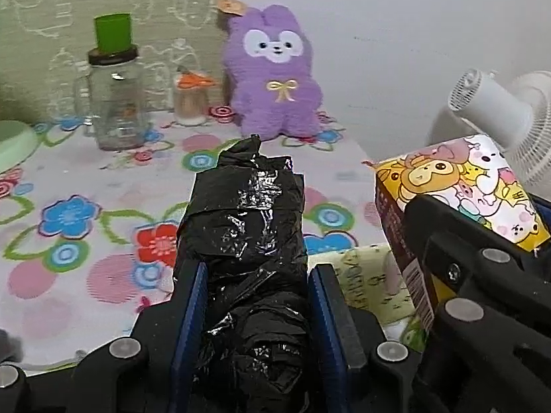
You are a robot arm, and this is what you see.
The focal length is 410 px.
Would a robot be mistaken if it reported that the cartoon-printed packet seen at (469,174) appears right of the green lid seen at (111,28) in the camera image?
no
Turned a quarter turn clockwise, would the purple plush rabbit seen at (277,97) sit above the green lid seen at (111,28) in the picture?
no
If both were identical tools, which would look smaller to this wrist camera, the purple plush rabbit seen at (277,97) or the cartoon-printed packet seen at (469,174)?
the purple plush rabbit
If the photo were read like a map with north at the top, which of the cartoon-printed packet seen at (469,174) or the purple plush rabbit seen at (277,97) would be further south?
the cartoon-printed packet
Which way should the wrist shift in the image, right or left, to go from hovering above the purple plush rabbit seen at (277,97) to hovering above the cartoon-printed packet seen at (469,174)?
right
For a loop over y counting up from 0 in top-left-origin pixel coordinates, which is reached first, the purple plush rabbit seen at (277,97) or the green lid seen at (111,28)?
the green lid
